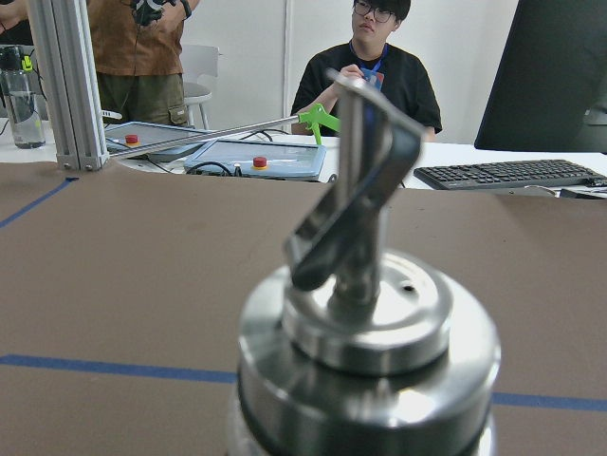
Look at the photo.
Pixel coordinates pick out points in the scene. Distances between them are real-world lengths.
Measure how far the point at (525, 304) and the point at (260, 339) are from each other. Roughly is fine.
13 inches
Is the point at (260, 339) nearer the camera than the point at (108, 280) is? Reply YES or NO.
YES
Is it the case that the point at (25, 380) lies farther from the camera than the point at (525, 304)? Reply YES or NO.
NO
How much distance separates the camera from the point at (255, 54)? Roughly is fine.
93 inches
